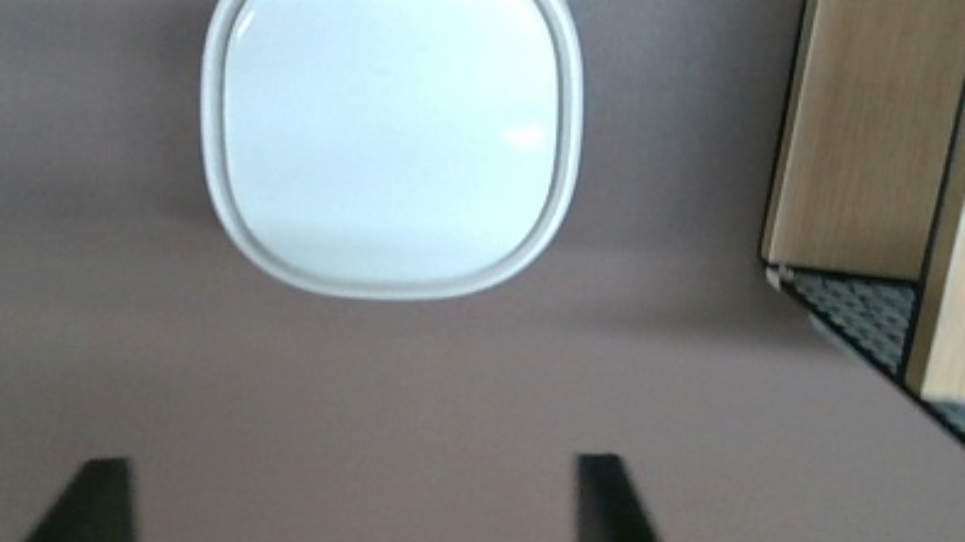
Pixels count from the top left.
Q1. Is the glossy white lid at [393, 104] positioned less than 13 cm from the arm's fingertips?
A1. No

